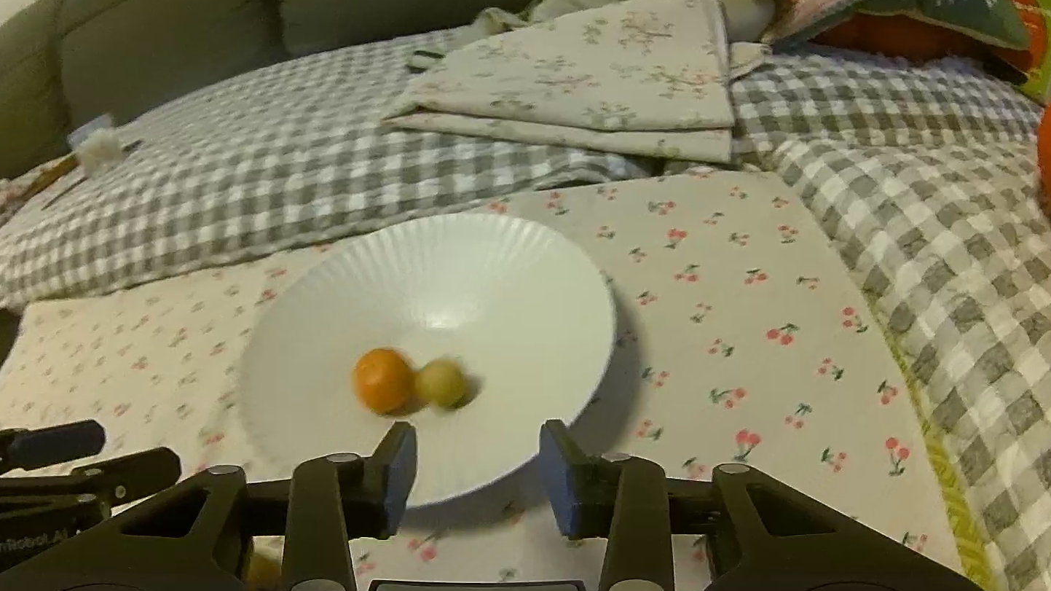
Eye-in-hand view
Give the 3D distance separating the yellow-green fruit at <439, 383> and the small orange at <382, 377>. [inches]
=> 1.2
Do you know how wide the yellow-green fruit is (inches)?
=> 1.1
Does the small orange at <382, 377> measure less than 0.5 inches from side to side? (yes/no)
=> No
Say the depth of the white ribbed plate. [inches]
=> 13.0
